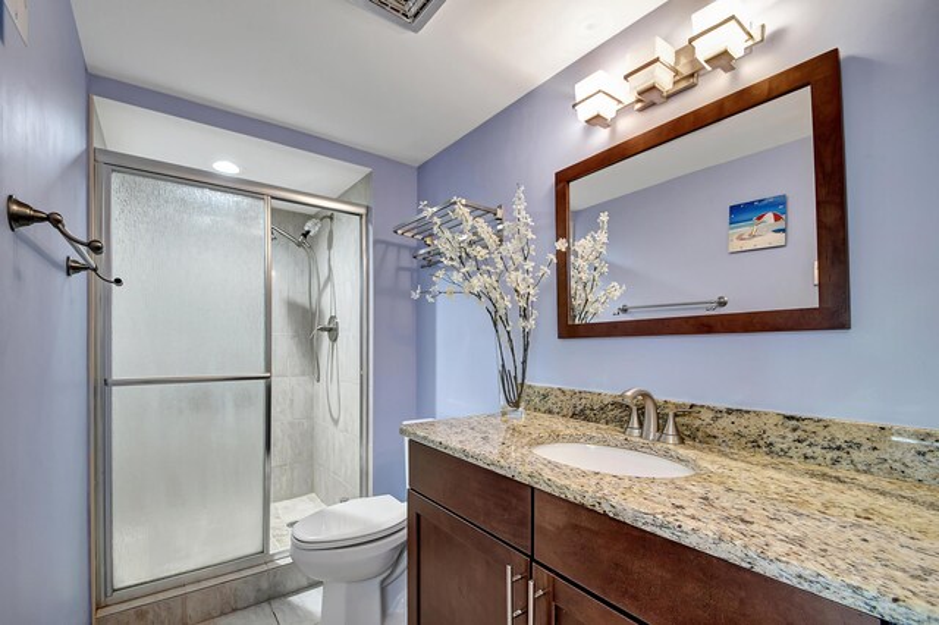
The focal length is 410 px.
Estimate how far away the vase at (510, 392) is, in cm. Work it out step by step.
Endpoints: (508, 369), (510, 420)
Physical span ≈ 18.6 cm
Span in pixels = √((510 − 508)² + (420 − 369)²) = 51 px
Depth = focal length × physical span / span in pixels = 410 × 18.6 / 51 = 149.5 cm
